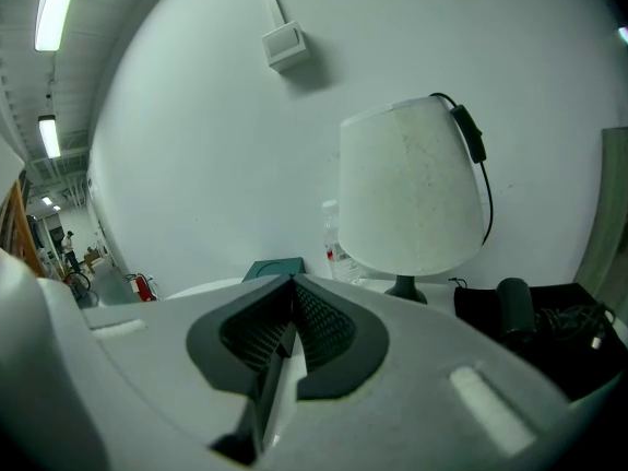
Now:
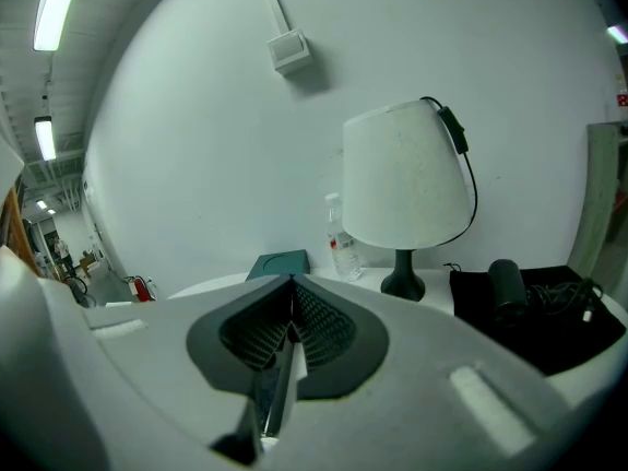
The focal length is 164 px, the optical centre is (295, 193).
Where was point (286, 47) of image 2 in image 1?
[281, 41]
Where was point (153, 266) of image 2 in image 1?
[154, 264]
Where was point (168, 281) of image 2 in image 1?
[169, 280]
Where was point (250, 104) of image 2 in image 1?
[245, 103]
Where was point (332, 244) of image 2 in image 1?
[329, 254]
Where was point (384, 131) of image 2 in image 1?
[386, 133]
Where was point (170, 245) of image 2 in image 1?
[169, 246]
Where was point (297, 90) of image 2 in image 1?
[294, 87]
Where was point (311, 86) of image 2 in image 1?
[309, 83]
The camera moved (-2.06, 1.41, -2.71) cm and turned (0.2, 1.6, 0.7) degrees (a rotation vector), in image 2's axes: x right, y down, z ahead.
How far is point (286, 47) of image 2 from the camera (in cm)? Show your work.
In image 1: (281, 41)
Lens distortion: too large to triangulate
Depth by eye ≈ 30.1 cm
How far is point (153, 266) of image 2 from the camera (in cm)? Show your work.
In image 1: (154, 264)
Lens distortion: too large to triangulate
Depth by eye ≈ 98.5 cm
